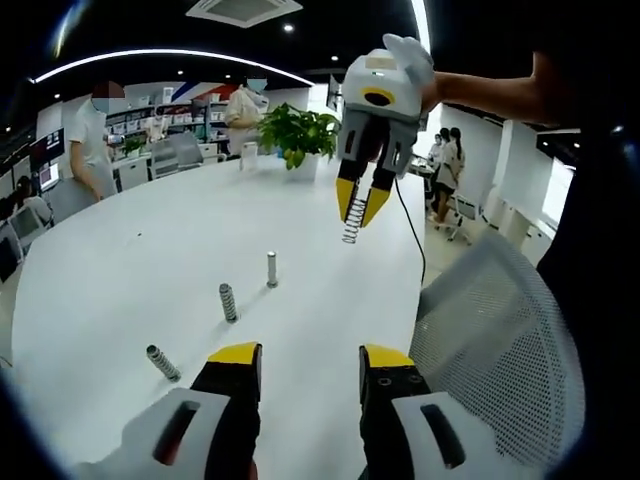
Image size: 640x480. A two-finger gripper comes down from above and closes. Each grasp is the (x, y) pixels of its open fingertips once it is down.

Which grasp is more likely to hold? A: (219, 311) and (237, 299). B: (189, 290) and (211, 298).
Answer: A

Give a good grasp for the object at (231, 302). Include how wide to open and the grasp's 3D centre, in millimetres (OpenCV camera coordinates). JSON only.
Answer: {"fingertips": [[217, 299], [242, 309]], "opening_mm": 37, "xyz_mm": [-103, 67, 234]}

